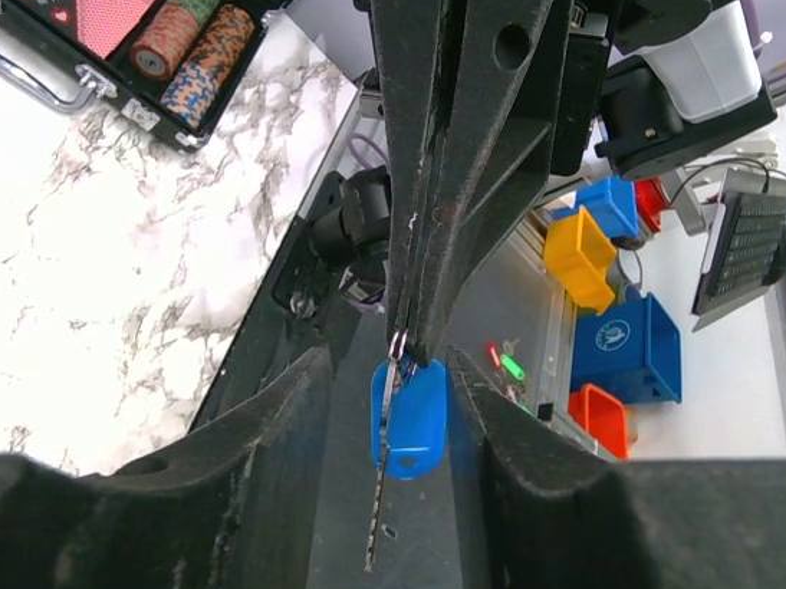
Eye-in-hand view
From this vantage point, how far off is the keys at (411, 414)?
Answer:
6.4 inches
